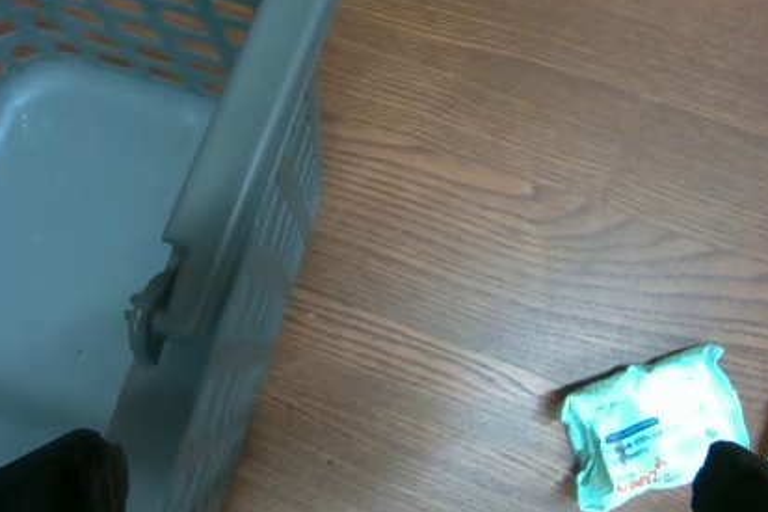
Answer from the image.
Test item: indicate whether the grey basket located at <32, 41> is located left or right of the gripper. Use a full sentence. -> To grasp the grey basket, the jaws have to slide left.
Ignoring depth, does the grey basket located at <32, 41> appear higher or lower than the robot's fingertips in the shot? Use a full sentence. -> The grey basket located at <32, 41> is higher in the shot.
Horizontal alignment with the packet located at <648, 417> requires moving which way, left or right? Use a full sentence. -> Aligning the TCP with the packet located at <648, 417> requires a shift to the right.
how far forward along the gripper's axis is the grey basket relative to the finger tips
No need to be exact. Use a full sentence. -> Ignoring sideways offset, the grey basket is ahead of the fingertips along the approach axis by 33 centimeters.
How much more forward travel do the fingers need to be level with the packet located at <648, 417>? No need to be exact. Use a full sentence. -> Along the tool axis, the packet located at <648, 417> sits beyond the tool tip by 21 centimeters.
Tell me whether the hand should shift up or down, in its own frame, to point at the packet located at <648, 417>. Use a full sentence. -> For pointing at the packet located at <648, 417>, the required vertical shift in the gripper's own frame is down.
